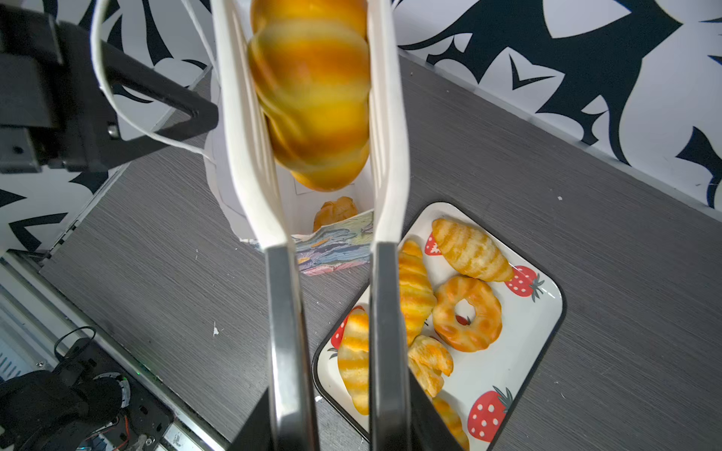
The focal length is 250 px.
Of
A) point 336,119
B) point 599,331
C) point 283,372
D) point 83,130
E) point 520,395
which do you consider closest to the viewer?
point 283,372

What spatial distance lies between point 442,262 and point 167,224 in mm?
488

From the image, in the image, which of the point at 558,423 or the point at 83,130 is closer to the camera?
the point at 83,130

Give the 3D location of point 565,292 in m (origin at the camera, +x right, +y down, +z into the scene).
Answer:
(0.363, 0.099, 0.414)

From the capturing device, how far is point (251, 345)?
1.333 feet

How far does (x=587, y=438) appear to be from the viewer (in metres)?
0.366

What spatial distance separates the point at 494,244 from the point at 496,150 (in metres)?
0.188

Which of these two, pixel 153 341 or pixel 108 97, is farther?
pixel 153 341

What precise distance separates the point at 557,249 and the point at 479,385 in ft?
0.824

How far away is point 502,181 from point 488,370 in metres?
0.302

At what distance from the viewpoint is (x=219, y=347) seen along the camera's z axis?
40.7 centimetres

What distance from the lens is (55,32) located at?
4.88 inches

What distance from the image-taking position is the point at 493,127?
0.488 m

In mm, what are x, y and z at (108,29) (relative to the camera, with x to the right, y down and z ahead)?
(-394, -314, 424)

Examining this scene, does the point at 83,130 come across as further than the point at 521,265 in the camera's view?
No

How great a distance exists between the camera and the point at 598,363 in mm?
388

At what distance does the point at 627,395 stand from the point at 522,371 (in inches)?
6.15

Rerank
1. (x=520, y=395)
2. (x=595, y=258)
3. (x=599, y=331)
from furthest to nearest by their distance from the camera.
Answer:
(x=595, y=258) → (x=599, y=331) → (x=520, y=395)

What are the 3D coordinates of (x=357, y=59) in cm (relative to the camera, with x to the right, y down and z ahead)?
(0.5, -5.3, 8.5)

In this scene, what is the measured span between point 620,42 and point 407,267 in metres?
0.428

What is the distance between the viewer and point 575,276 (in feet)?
1.374

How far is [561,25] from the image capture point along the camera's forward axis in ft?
1.268

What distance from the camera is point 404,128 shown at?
0.074 m
